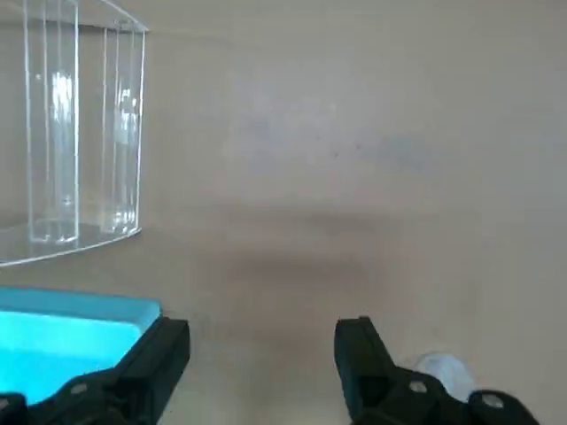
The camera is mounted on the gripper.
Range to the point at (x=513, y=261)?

56.6 cm

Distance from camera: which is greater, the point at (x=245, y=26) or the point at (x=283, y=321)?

The point at (x=283, y=321)

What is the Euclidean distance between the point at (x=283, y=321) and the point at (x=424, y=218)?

29.2 cm

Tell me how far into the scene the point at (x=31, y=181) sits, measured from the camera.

55.5 cm

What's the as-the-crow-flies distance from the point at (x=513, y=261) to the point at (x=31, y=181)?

80.6 cm

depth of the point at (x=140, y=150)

54.5 cm

